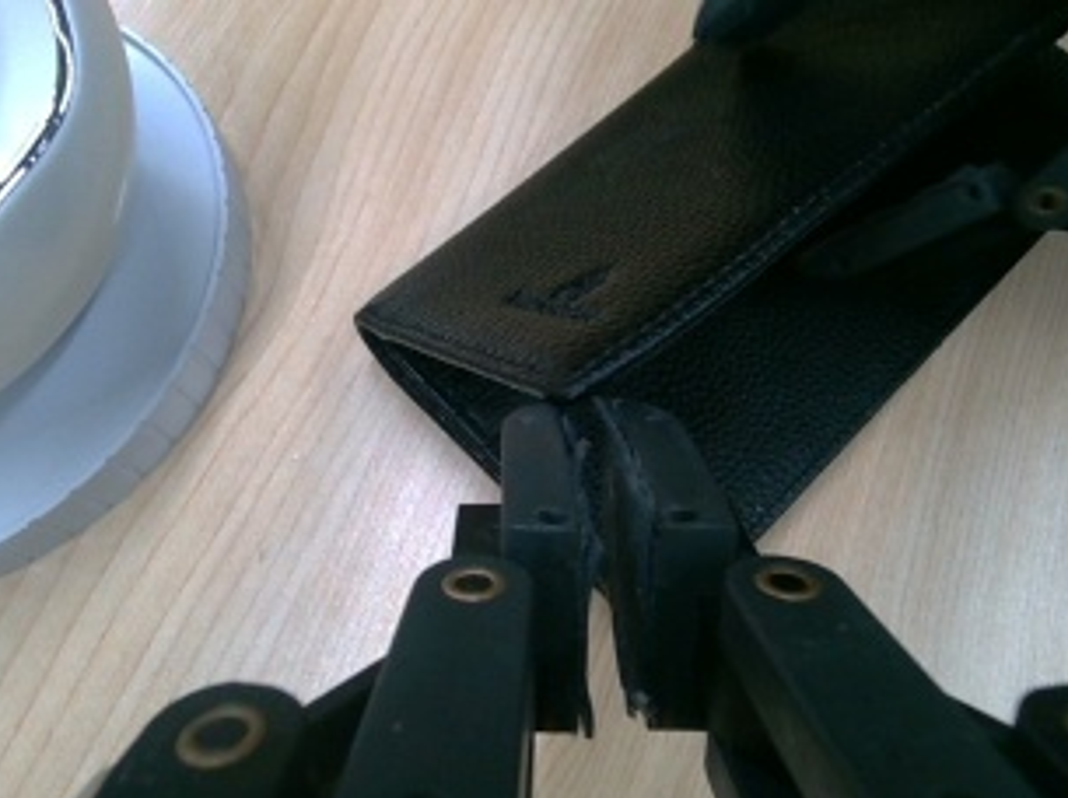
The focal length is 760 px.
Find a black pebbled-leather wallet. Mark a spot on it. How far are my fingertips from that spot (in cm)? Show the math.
Where the fingertips would meet: pixel (576, 463), depth ≈ 11.2 cm
Black pebbled-leather wallet: pixel (723, 274), depth ≈ 12.4 cm
Forward = object depth − fingertip depth = 12.4 − 11.2 = 1.2 cm
Right of the fingertips ≈ 2.5 cm
Down from the fingertips ≈ -3.0 cm
Total distance = √(forward² + right² + down²) = √(1.2² + 2.5² + (-3.0)²) = 4.1 cm
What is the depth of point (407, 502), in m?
0.175
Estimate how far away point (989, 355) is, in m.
0.183
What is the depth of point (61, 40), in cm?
12.9
